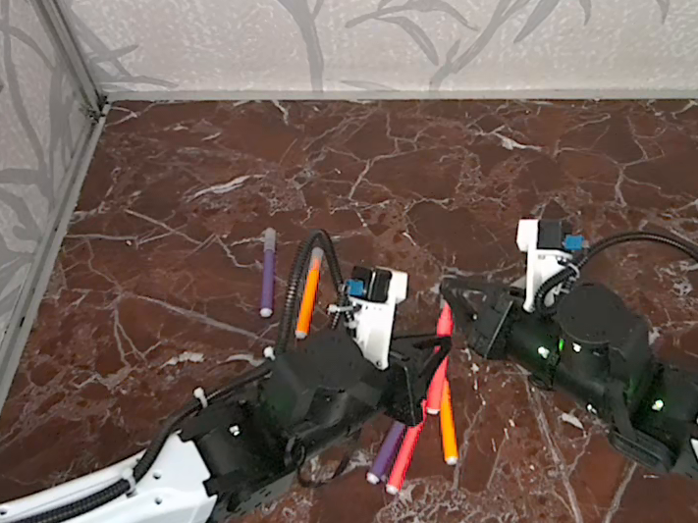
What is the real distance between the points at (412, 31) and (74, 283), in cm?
63.2
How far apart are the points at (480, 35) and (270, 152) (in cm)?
39.5
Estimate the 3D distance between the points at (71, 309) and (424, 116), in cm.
60.7
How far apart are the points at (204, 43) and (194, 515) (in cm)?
81.8
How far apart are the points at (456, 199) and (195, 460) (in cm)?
62.0
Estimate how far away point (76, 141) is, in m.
1.24
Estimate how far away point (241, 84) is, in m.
1.27
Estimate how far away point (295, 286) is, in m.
0.57
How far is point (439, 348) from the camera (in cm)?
75.2
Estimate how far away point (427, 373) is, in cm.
72.8
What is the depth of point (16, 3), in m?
1.05
